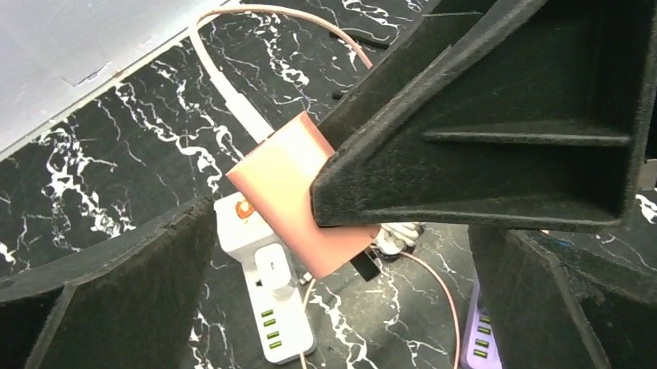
If this image were a map with north pointing down, which of the white adapter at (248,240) or the purple power strip would lie further north?
the purple power strip
In a Ken Burns effect going from the white adapter to the purple power strip, does the view drift left or right?
right
Sorting objects by depth in ascending order, with depth measured from the camera, which comes last, the pink charger or the white adapter?
the white adapter
Suppose the image is mirrored top-to-bottom; is the pink charger then positioned higher in it than the white adapter?
no
From the camera's view, does putting your hand on the left side of the white adapter and pushing move the white adapter toward the purple power strip?
yes
